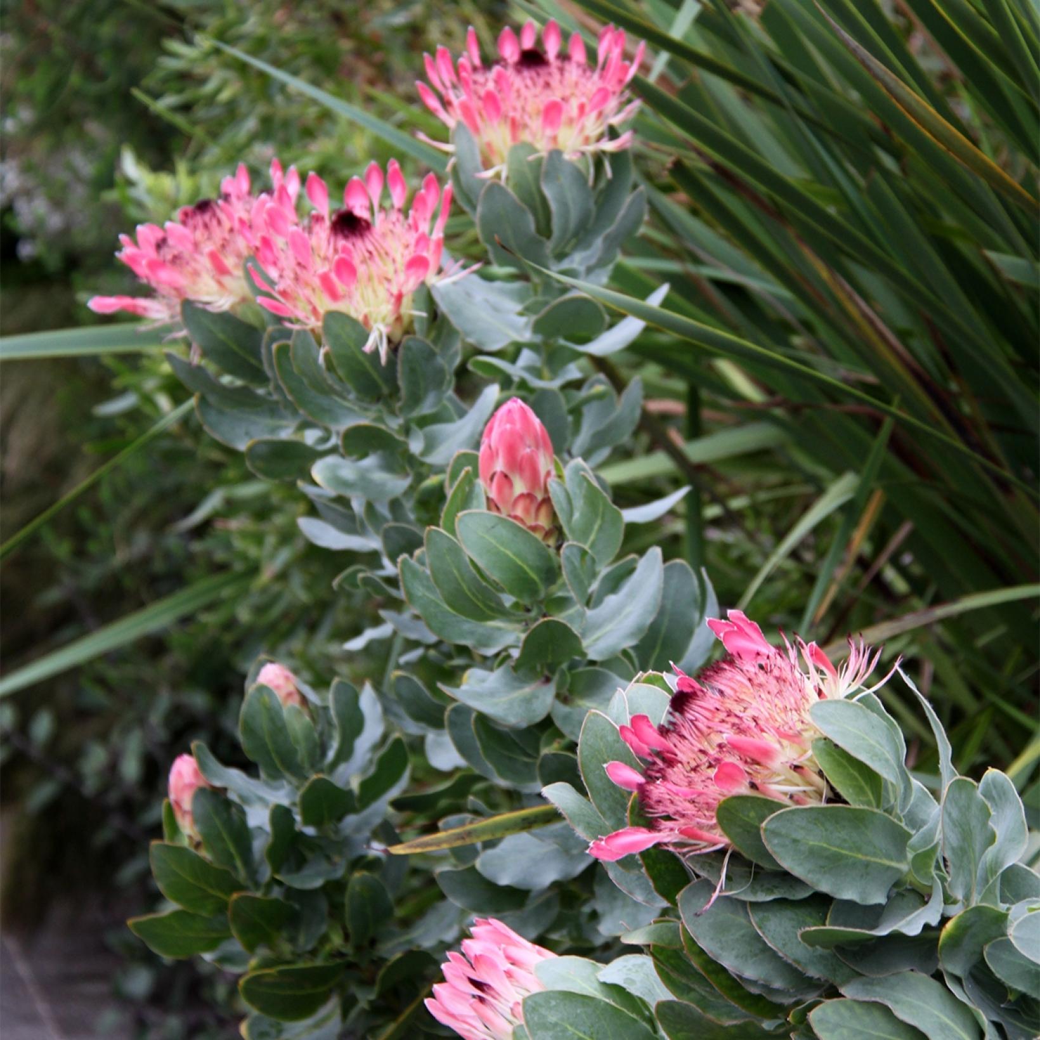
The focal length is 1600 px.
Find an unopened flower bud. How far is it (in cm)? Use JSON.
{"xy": [519, 468], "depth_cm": 68.8}
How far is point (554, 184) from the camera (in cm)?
79.4
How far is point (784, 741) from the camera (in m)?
0.560
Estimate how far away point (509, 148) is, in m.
0.808
